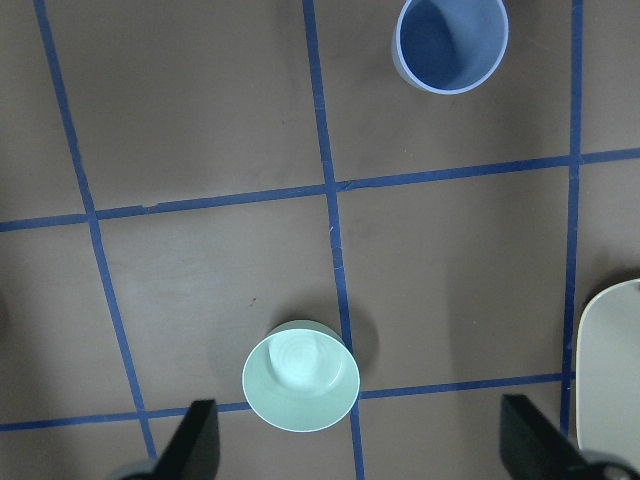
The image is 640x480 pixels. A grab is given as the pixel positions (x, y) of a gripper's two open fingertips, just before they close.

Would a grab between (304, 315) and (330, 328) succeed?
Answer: No

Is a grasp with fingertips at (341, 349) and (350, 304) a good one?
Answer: No

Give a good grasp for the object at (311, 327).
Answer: [[309, 334], [315, 307]]

